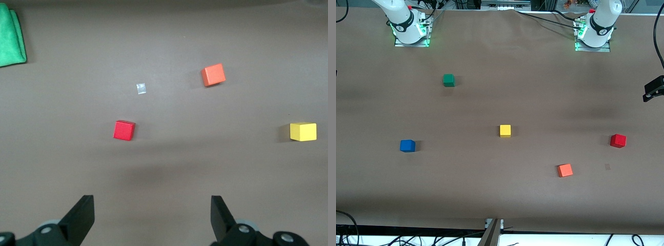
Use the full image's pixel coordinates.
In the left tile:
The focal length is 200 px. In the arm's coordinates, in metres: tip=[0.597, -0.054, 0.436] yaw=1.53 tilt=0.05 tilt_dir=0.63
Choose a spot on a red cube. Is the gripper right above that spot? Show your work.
Red cube: pixel (124, 130)
Going straight down, the gripper lands at: (158, 127)
Gap right in the picture ≈ -0.094 m
Gap up in the picture ≈ 0.002 m
Picture right, in the arm's axes = (cos(yaw), sin(yaw)) = (cos(1.53), sin(1.53)) = (0.041, 0.999)
Picture up, in the arm's axes = (-sin(yaw), cos(yaw)) = (-0.999, 0.041)
Move = gap right * picture right + gap up * picture up = -0.094 * (0.041, 0.999) + 0.002 * (-0.999, 0.041) = (-0.006, -0.094) m
New position = tip + move = (0.597, -0.054) + (-0.006, -0.094) = (0.591, -0.148) m
Length of the move = sqrt((-0.006)^2 + (-0.094)^2) = 0.094 m
Lined up (within 0.02 m)? 0.094 >= 0.02, so no
